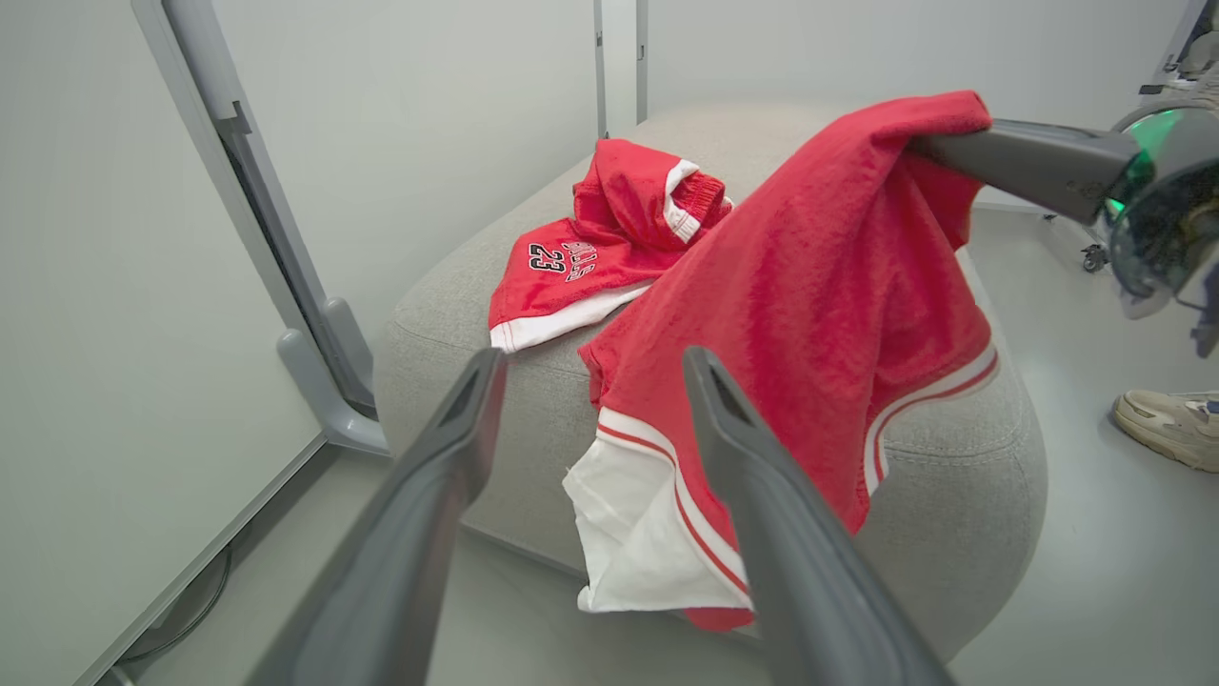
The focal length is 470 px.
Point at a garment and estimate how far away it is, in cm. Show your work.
Pixel: (586, 263)
Endpoints: (491, 339), (682, 159)
Apparent size = sqrt((682 - 491)**2 + (339 - 159)**2) = 262 px
Actual size ~ 21.7 cm
Distance = focal length * actual size / apparent size = 470 * 21.7 / 262 = 38.9 cm
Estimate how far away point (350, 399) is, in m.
0.707
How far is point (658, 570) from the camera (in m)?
0.235
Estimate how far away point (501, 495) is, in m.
0.416
